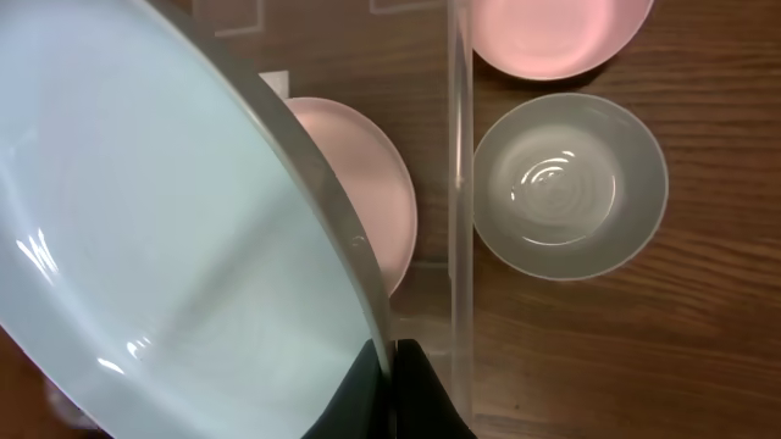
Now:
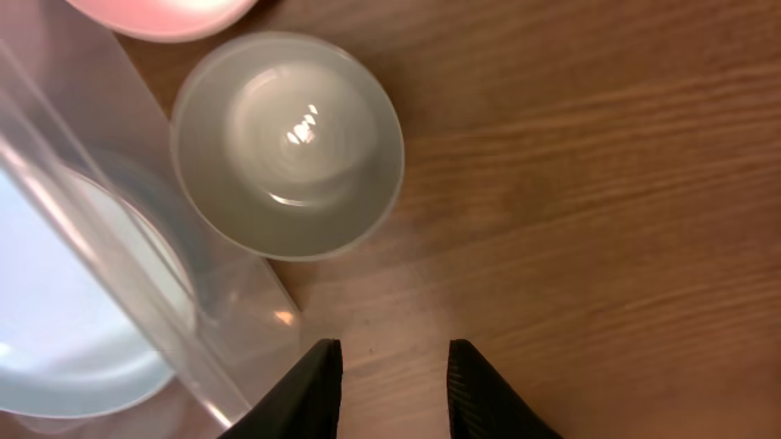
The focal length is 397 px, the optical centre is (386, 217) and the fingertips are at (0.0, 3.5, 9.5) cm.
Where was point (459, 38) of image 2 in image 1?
[727, 156]
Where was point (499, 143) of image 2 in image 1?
[734, 257]
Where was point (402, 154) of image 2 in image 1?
[646, 237]
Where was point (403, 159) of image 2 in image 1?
[645, 241]
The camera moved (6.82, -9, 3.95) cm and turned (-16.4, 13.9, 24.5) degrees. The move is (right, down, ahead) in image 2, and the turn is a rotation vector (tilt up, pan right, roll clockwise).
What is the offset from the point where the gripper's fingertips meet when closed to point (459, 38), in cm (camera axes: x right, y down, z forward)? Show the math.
Same point in image 1: (727, 156)
Lens distortion: small
Corrected for the turn = (727, 156) rotated by (16.4, -13.9, -24.5) degrees = (545, -65)
Shift in y = -65 - 38 = -103 px
Pixels from centre = -65 - 217 = -282 px
Depth = (focal length × move down - pixels from centre × move ahead) / shift = (397 × (-9) - (-282) × 3.95) / (-103) = (-3573 - (-1113.9)) / (-103) = -2459.1 / (-103) = 23.9 cm
Right of the camera = (x - centre x) × depth / focal length = (459 - 386) × 23.9 / 397 = 4.4 cm
Down from the camera = (y - centre y) × depth / focal length = (38 - 217) × 23.9 / 397 = -10.8 cm
From the fingertips = (right, down, depth) - fingertips = (4.4, -10.8, 23.9) - (0.0, 3.5, 9.5) = (4.4, -14.3, 14.4) cm
Would closing now pinch that exact spot? no
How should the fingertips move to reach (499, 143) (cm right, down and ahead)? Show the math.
Same point in image 1: (734, 257)
Lens distortion: small
Corrected for the turn = (734, 257) rotated by (16.4, -13.9, -24.5) degrees = (572, 32)
Shift in y = 32 - 143 = -111 px
Pixels from centre = 32 - 217 = -185 px
Depth = (focal length × move down - pixels from centre × move ahead) / shift = (397 × (-9) - (-185) × 3.95) / (-111) = (-3573 - (-730.75)) / (-111) = -2842.25 / (-111) = 25.6 cm
Right of the camera = (x - centre x) × depth / focal length = (499 - 386) × 25.6 / 397 = 7.3 cm
Down from the camera = (y - centre y) × depth / focal length = (143 - 217) × 25.6 / 397 = -4.8 cm
From the fingertips = (right, down, depth) - fingertips = (7.3, -4.8, 25.6) - (0.0, 3.5, 9.5) = (7.3, -8.3, 16.1) cm
Would closing now pinch that exact spot? no
